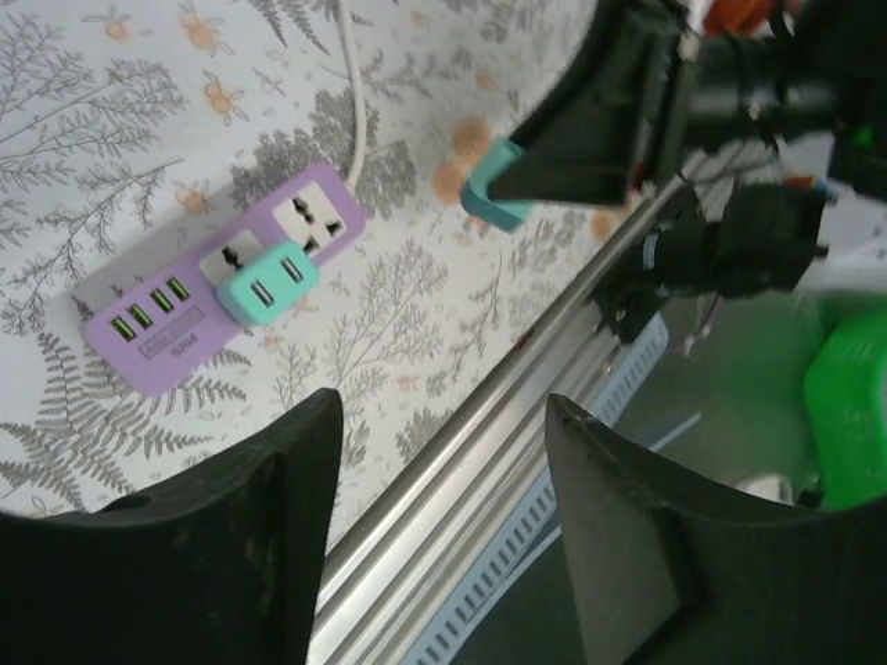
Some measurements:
direct distance the socket strip near (171, 324)–the teal plug near (275, 280) ... 63 mm
the teal plug near (275, 280) tip-to-tip length ... 45 mm
width (the teal plug near (275, 280)) ... 26 mm
lens-to-socket strip near (171, 324) distance ... 269 mm
measured depth of the teal plug near (275, 280) ... 253 mm
